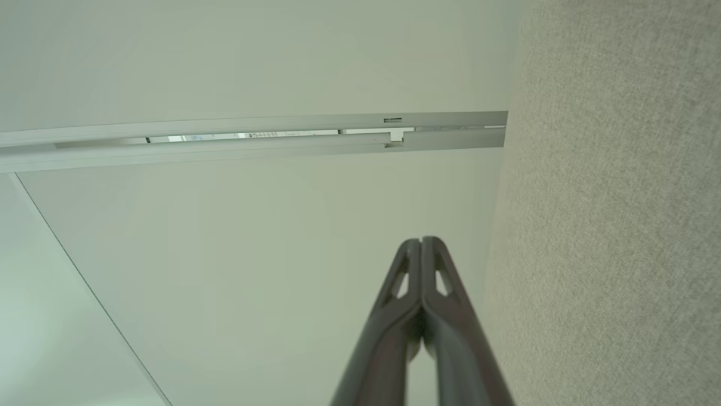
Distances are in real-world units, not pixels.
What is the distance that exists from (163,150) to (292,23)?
0.35 meters

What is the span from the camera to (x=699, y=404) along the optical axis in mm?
128

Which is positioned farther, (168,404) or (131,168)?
(168,404)

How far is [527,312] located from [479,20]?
0.52 meters

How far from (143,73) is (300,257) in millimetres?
461

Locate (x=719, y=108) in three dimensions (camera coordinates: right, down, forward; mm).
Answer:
(132, -35, 120)

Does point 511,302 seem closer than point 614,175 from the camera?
No

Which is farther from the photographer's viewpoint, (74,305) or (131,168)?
(74,305)

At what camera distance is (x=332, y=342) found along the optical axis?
3.370 feet

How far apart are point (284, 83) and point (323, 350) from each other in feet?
2.34

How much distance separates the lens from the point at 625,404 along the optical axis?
17.4cm

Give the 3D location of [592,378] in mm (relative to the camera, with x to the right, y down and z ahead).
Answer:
(140, 106, 203)

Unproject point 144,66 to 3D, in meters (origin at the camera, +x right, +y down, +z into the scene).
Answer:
(-0.369, -0.236, 0.698)

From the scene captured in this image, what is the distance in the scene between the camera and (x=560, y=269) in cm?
24.3

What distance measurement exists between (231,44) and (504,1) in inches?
18.25

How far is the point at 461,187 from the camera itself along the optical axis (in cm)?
77.3

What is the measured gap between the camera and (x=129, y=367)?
1.12m

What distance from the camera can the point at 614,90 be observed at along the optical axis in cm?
18.3

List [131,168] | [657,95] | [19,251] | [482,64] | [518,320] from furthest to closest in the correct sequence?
[19,251]
[131,168]
[482,64]
[518,320]
[657,95]

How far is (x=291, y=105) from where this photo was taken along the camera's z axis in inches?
28.29

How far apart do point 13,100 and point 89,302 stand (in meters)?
0.50

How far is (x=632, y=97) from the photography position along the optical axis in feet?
0.56

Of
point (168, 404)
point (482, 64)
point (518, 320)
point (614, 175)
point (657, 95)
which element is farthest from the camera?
point (168, 404)
